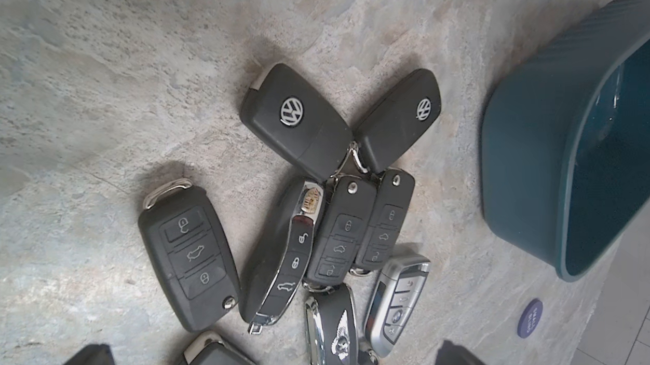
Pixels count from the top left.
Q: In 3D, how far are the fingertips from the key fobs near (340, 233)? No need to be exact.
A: It measures 11 cm.
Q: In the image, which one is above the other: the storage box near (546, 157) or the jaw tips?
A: In the image, the storage box near (546, 157) is above the jaw tips.
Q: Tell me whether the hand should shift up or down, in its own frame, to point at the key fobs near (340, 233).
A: Shift down.
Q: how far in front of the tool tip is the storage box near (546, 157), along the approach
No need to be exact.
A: I'd say 14 cm.
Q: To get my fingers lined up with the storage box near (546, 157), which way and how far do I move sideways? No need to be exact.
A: Just about 17 cm to the right.
